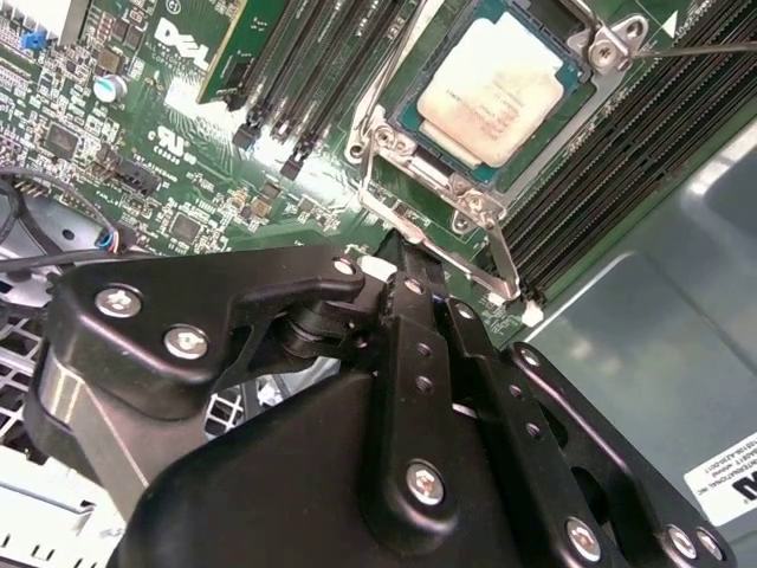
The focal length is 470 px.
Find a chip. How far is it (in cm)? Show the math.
Location: (62, 142)
Edge pixels: (46, 135), (74, 149)
Apparent span = √((74 - 46)² + (149 - 135)²) = 31 px
Real span ≈ 1.2 cm
Depth = focal length · real span / apparent span = 470 · 1.2 / 31 = 18.2 cm
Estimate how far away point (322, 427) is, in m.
0.07
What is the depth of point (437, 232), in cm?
21.0
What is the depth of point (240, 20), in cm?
14.0
